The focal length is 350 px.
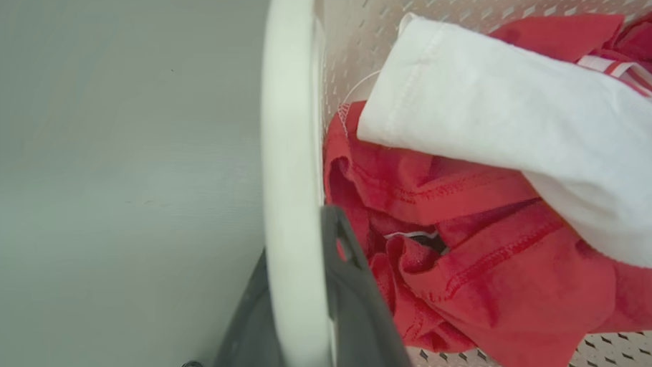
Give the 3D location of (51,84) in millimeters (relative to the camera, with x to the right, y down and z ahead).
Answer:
(-263, -96, 320)

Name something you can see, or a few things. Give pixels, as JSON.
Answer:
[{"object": "white cloth", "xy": [537, 140]}, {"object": "red garment", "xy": [480, 289]}]

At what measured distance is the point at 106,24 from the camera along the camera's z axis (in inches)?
12.97

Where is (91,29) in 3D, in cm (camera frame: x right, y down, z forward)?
(-22.5, -14.8, 32.7)

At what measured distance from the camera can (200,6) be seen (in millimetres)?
348

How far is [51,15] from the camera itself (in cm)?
32.1

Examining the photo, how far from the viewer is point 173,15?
34.1cm

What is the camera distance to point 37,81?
0.32 m

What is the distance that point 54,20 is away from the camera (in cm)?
32.1

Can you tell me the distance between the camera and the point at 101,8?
33.0 centimetres

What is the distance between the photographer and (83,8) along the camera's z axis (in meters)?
0.33
